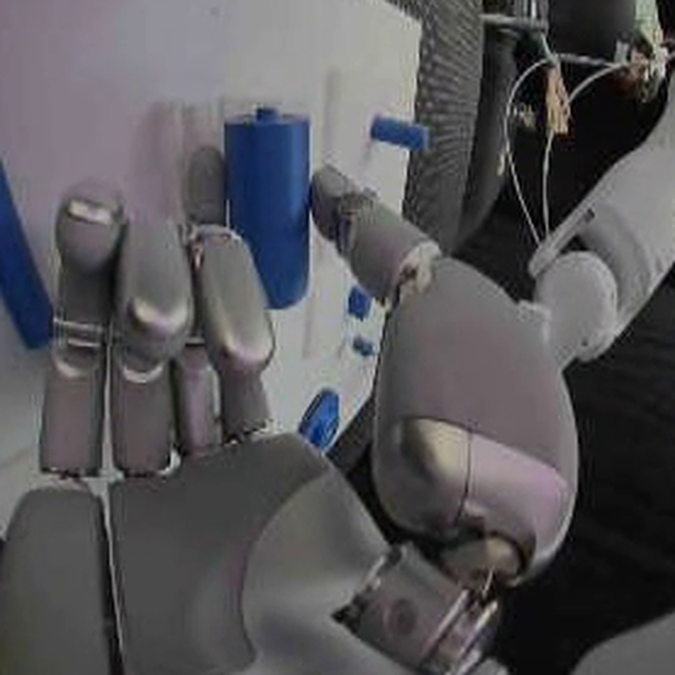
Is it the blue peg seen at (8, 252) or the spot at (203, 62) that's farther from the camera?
spot at (203, 62)
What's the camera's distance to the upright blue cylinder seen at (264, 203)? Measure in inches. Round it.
5
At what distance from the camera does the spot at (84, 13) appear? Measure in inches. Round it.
2
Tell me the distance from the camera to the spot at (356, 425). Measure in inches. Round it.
19
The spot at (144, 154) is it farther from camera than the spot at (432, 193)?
No
